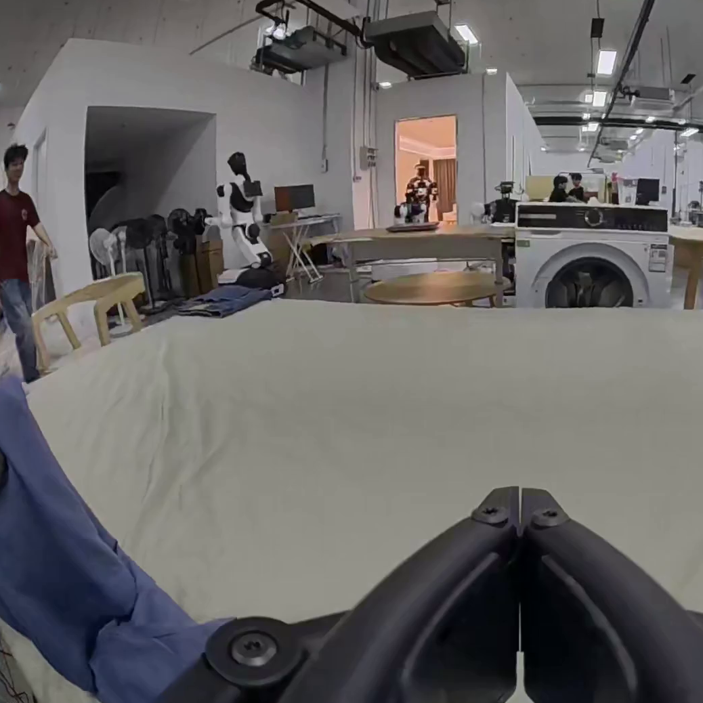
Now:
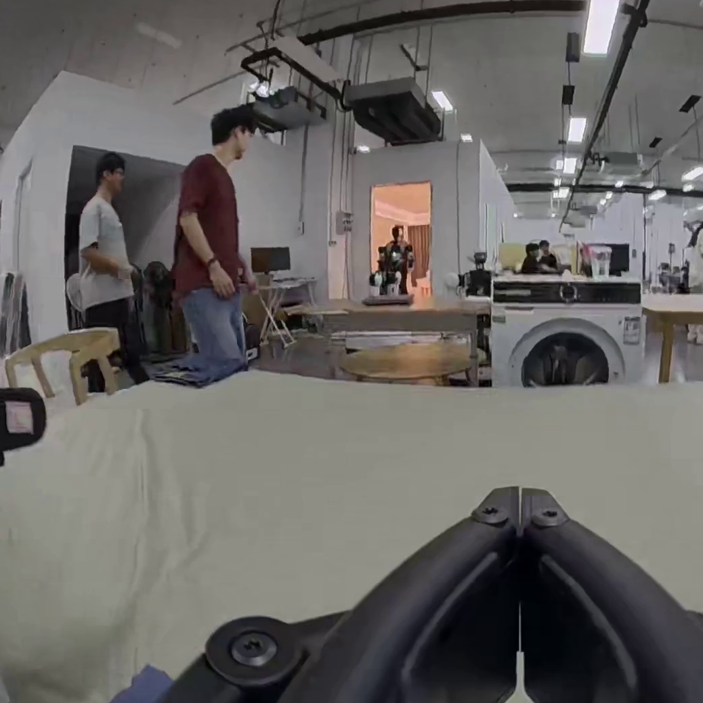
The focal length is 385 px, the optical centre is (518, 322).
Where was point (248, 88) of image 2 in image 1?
[264, 32]
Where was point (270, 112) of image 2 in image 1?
[288, 53]
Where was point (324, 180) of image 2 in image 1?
[346, 117]
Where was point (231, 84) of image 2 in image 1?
[247, 30]
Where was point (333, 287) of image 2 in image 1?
[358, 220]
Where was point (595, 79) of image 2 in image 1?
[625, 12]
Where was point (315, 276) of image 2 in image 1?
[340, 212]
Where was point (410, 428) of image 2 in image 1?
[431, 344]
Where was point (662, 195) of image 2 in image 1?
[693, 132]
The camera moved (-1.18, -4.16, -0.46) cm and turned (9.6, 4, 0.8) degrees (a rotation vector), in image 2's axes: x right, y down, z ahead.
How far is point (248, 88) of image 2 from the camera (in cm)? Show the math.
In image 1: (264, 32)
Lens distortion: too large to triangulate
Depth by eye ≈ 431.4 cm
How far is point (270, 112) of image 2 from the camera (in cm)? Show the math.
In image 1: (288, 53)
Lens distortion: too large to triangulate
Depth by eye ≈ 440.4 cm
